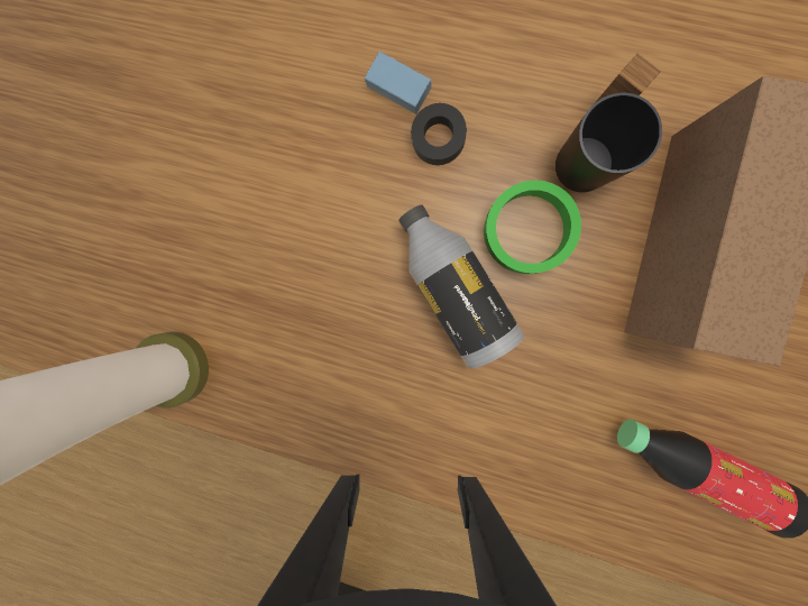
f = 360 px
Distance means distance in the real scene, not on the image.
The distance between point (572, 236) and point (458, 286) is 137 millimetres.
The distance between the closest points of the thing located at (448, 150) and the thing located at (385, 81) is 7 millimetres.
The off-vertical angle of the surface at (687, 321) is 0 degrees.
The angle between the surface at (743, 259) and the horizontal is 0 degrees.
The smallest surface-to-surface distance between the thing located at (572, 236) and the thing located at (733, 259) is 76 millimetres.
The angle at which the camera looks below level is 84 degrees.
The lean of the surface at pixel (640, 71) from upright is 90 degrees.
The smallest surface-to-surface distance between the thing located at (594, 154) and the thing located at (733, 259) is 47 millimetres.
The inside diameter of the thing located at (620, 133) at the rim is 63 millimetres.
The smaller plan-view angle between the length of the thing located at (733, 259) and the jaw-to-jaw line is 79 degrees.
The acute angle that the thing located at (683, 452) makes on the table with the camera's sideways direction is 26 degrees.
